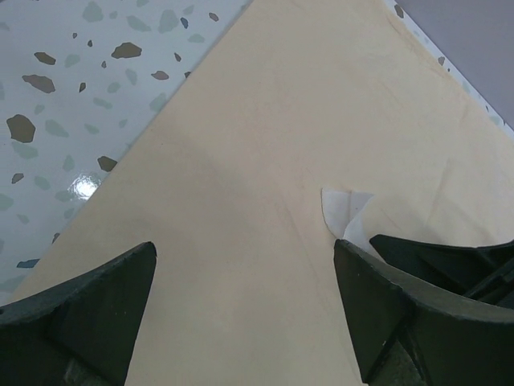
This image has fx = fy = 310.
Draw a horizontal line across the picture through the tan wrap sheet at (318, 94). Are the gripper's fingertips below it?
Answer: yes
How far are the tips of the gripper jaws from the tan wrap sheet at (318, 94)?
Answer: about 0.241 meters
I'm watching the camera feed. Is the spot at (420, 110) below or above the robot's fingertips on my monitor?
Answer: above
